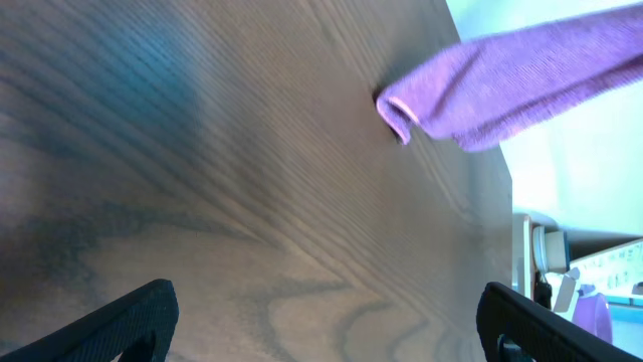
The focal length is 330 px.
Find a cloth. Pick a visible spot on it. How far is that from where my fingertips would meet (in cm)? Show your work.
Where the fingertips would meet: pixel (320, 297), depth ≈ 9.5 cm
Cloth: pixel (505, 79), depth ≈ 28.5 cm
Ahead = object depth - fingertip depth = 28.5 - 9.5 = 19.0 cm
Right of the fingertips ≈ 16.1 cm
Down from the fingertips ≈ -12.3 cm
Distance = sqrt(ahead^2 + right^2 + down^2) = sqrt(19.0^2 + 16.1^2 + (-12.3)^2) = 27.8 cm
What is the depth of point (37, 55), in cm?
12.6
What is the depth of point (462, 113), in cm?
32.1
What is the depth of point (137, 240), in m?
0.150
